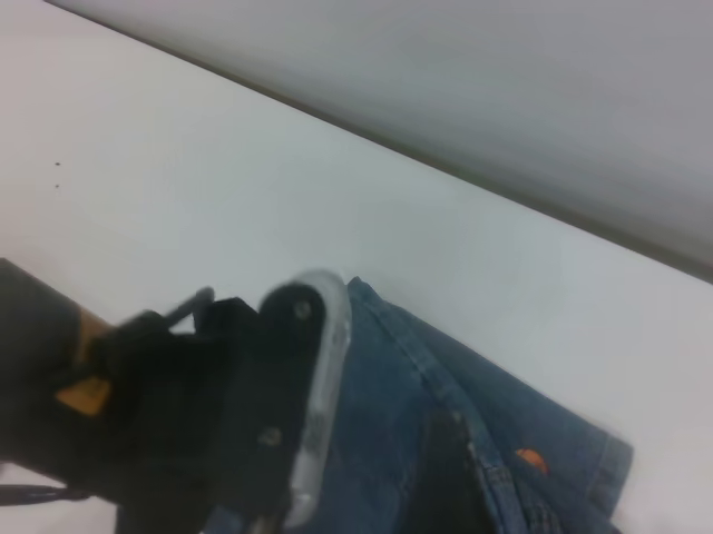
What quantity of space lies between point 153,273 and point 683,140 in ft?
1.378

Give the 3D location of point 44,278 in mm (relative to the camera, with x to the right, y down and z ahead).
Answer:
(-268, 5, 597)

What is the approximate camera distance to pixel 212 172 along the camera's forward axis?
0.613 metres

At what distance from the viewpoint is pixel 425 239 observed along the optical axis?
1.765 ft

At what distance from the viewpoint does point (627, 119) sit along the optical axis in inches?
18.92

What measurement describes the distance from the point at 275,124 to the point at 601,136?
283 mm

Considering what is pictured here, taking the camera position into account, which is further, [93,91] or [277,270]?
[93,91]

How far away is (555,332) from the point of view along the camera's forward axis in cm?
48.3

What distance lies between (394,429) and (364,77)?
0.318 meters

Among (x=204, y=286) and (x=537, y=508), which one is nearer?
(x=537, y=508)

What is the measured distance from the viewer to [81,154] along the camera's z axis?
65.5 cm

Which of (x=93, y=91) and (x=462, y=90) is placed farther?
(x=93, y=91)

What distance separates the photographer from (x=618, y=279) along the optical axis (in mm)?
491

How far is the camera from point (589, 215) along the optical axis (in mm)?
595

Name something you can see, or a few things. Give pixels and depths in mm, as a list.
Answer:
- pants (390,445): 468 mm

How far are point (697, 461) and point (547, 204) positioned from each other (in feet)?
0.856

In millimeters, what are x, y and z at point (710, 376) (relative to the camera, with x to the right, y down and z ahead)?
(236, 68, 448)

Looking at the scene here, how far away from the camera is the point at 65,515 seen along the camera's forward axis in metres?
0.500
